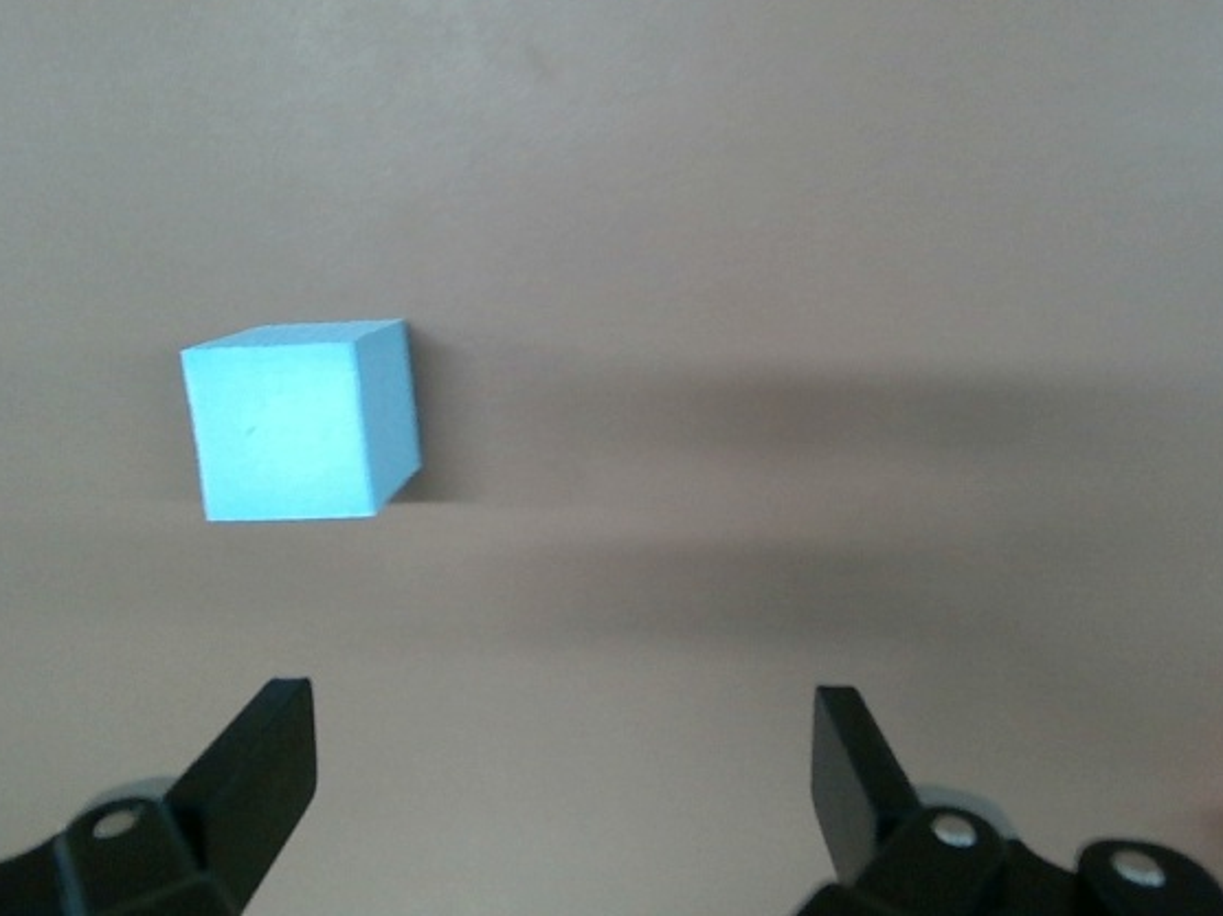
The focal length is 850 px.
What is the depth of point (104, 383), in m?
0.347
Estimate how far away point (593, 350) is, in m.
0.337
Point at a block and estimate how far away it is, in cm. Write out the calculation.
Position in the image: (297, 422)
Edges: (193, 435), (416, 410)
Span in the image = sqrt((416 - 193)**2 + (435 - 410)**2) = 224 px
Actual span ~ 8.0 cm
Distance = focal length * actual span / span in the image = 850 * 8.0 / 224 = 30.4 cm
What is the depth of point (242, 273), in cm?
33.5
